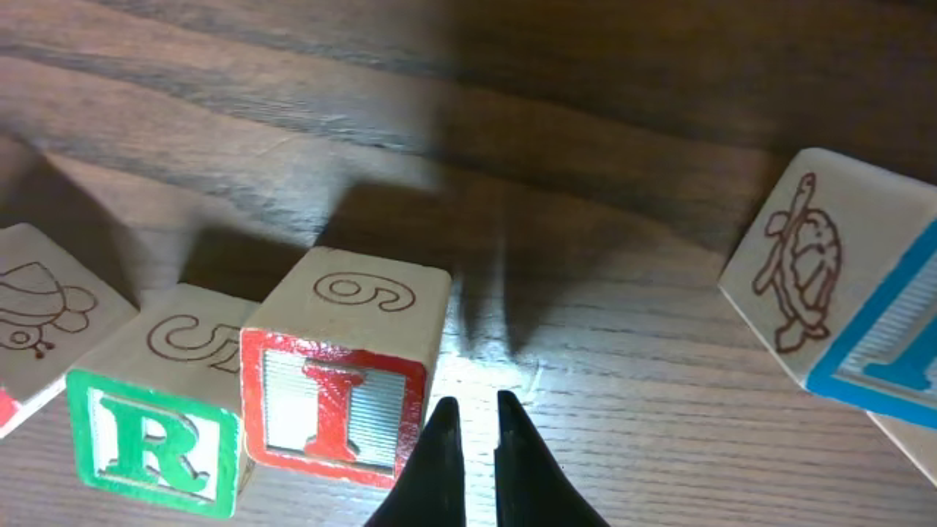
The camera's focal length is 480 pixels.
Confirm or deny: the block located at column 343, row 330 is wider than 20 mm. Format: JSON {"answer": true}
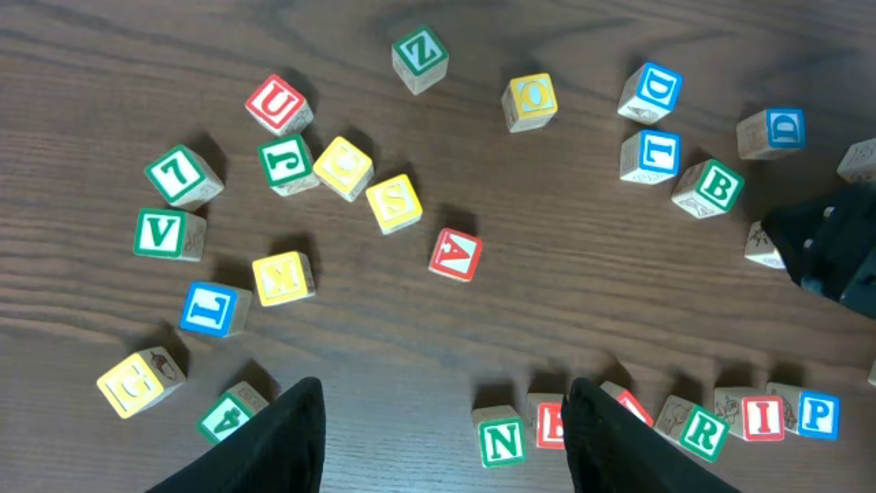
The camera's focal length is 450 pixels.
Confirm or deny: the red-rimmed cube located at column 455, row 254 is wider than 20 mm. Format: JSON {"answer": true}
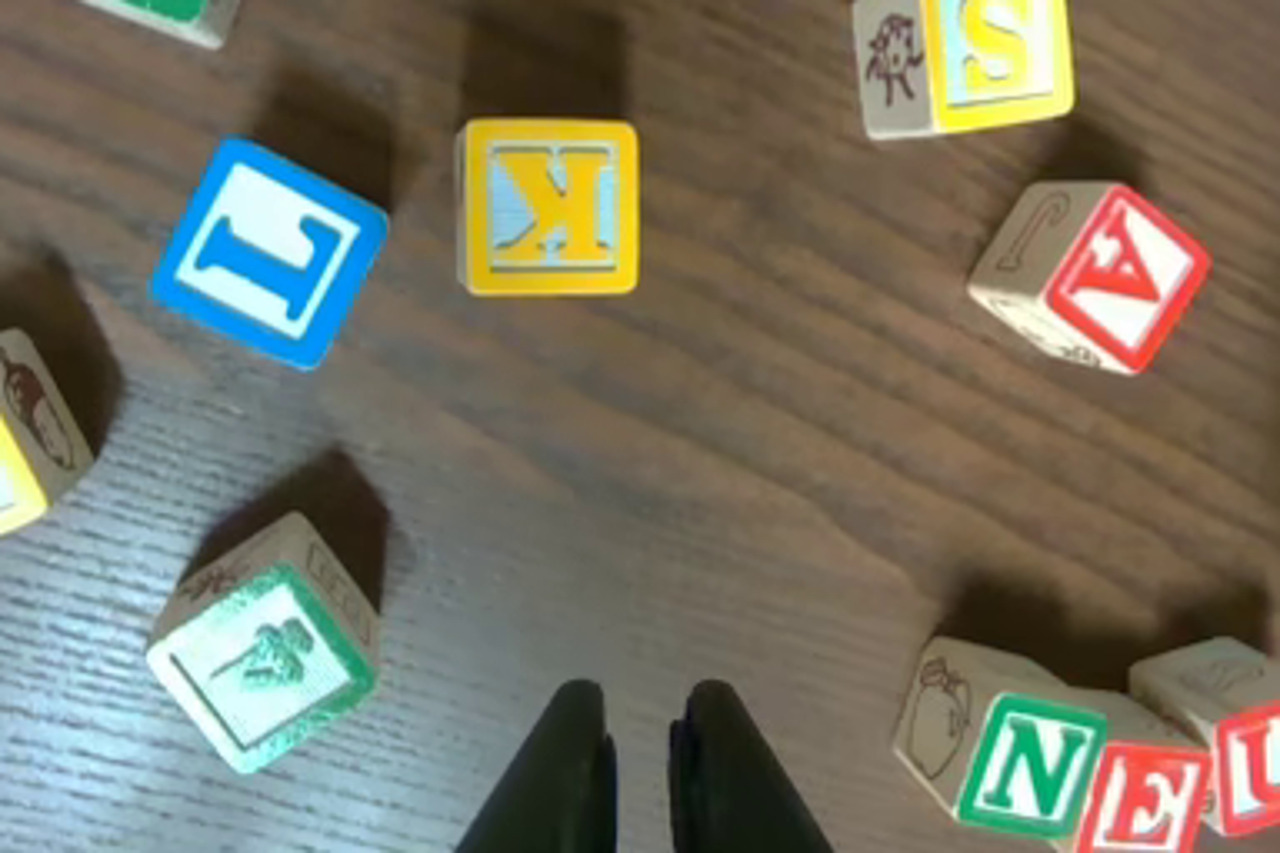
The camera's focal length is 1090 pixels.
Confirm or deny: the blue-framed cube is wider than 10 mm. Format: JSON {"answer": true}
